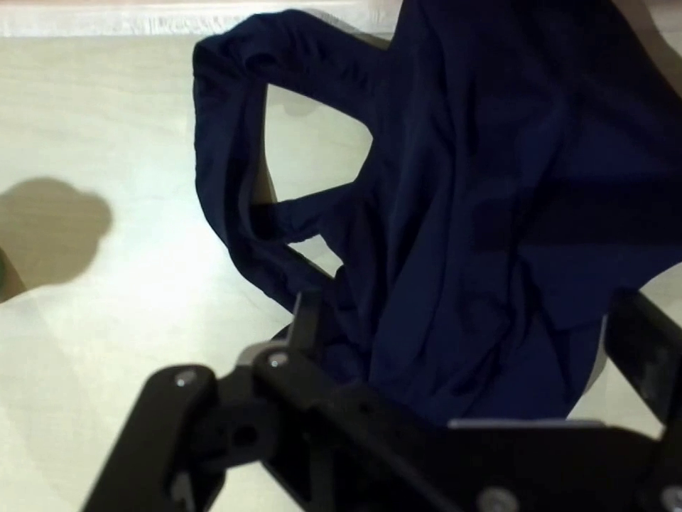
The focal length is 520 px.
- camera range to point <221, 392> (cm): 11
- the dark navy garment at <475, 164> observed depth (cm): 23
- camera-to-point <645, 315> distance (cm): 13
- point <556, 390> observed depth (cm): 27
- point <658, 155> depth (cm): 22
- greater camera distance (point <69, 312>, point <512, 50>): point <69, 312>
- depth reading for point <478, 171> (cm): 23
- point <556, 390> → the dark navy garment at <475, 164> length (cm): 13
